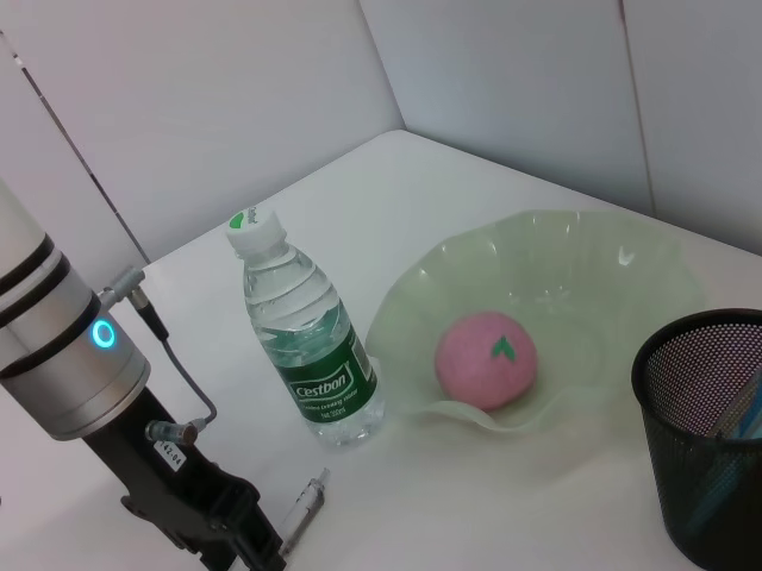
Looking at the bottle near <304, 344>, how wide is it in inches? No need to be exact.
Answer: 2 inches
